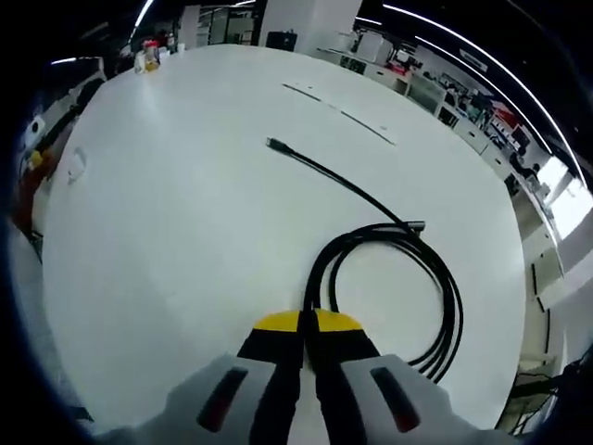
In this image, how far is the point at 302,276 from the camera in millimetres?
146

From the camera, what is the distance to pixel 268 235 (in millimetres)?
159

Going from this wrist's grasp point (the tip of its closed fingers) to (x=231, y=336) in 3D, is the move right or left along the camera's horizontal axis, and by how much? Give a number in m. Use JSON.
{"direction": "left", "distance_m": 0.063}

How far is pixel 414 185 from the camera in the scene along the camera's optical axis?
0.251m

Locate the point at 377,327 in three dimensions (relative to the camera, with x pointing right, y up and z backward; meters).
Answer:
(0.055, -0.081, -0.133)

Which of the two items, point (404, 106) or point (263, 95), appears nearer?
point (263, 95)

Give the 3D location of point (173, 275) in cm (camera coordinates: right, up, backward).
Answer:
(-10.2, -3.8, -12.1)

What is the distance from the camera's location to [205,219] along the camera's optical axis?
6.05 inches

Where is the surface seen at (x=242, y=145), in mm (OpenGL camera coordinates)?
(-81, 100, -218)

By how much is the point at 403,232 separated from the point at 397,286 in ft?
0.189

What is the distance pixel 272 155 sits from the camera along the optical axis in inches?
8.56

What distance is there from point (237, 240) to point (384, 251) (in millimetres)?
133

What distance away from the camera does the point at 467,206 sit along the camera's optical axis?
0.893ft

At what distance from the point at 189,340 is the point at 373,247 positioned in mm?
172

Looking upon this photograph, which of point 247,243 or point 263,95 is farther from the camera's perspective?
point 263,95

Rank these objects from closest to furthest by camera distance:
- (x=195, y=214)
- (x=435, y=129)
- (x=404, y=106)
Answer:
(x=195, y=214) < (x=435, y=129) < (x=404, y=106)

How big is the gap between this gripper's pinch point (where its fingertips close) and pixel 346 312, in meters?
0.022

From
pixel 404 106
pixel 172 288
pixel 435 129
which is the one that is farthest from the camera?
pixel 404 106

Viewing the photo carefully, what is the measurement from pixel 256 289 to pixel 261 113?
273 millimetres

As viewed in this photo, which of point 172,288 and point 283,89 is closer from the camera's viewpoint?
point 172,288

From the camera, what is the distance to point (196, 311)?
0.112 metres

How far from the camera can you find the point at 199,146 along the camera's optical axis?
0.205 meters

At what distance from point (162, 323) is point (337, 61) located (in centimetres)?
329.4

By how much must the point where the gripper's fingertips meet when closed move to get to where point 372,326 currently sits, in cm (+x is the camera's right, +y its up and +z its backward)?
(3.9, -2.4, -0.5)

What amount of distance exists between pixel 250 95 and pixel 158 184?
267 millimetres

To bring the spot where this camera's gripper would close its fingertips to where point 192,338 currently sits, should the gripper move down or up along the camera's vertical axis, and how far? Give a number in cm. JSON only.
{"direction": "down", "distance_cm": 2.2}

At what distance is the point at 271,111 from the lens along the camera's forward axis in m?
0.283
